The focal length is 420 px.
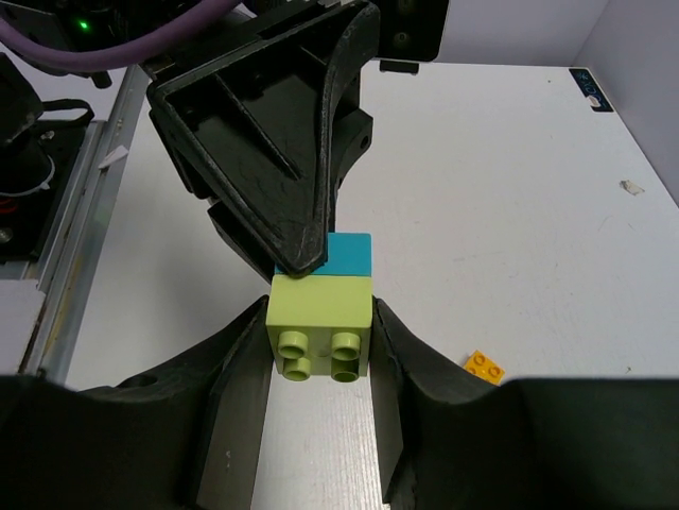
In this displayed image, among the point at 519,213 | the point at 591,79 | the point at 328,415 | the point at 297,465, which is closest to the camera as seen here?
the point at 297,465

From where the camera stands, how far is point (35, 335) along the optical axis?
1.250 ft

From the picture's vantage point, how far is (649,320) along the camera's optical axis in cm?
44.1

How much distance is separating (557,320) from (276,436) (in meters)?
0.306

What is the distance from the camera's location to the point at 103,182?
1.593 ft

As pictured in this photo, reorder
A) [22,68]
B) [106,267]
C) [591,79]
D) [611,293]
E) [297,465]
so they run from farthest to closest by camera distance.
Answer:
[591,79] → [22,68] → [611,293] → [106,267] → [297,465]

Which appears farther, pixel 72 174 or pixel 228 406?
pixel 72 174

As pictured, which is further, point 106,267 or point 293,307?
point 106,267

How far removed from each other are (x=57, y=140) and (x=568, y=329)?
62.2cm

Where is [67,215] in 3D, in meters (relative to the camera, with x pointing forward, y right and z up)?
(0.452, -0.299, 0.051)

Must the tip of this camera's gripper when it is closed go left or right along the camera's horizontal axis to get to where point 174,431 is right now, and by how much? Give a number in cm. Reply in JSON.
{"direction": "left", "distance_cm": 1.7}

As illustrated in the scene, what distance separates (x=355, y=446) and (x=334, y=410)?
35 millimetres

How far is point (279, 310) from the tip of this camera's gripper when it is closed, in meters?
0.028

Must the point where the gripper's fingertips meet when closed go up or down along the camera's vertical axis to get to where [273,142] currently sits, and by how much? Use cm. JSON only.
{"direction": "up", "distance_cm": 5.9}

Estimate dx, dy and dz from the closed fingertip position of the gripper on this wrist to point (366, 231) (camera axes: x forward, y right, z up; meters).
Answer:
(0.325, 0.037, 0.051)

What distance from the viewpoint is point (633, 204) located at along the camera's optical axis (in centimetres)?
53.2

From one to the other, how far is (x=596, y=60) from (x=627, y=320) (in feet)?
1.574

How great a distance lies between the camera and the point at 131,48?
14.9 centimetres

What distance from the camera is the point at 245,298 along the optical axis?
417 millimetres

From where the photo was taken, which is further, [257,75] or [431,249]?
[431,249]

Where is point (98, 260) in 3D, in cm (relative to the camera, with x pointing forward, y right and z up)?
(42.9, -25.2, 0.0)

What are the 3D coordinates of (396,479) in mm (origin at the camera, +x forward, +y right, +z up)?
(82, 11, -43)

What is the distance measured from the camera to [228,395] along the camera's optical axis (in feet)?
0.274

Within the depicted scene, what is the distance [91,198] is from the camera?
0.471 metres

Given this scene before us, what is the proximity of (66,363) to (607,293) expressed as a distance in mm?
551

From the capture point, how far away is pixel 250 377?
0.346 feet

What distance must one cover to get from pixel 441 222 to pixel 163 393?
1.491 feet
